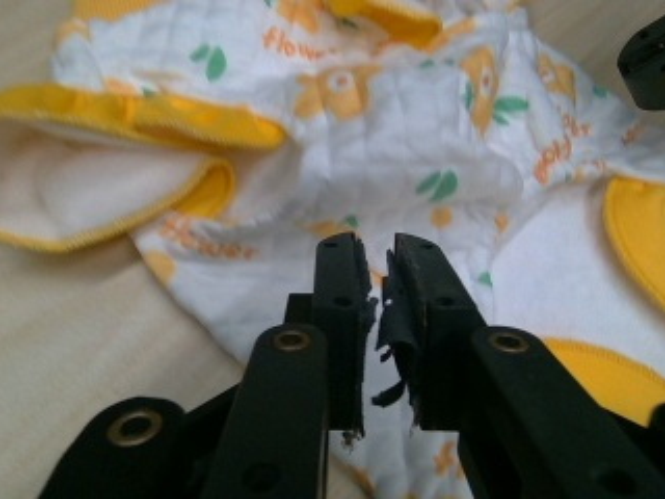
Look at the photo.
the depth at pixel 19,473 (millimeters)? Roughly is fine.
110

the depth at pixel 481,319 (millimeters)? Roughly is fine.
76

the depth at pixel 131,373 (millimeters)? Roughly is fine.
124

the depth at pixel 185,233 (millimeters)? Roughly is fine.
136

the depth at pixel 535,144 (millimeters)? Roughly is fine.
161

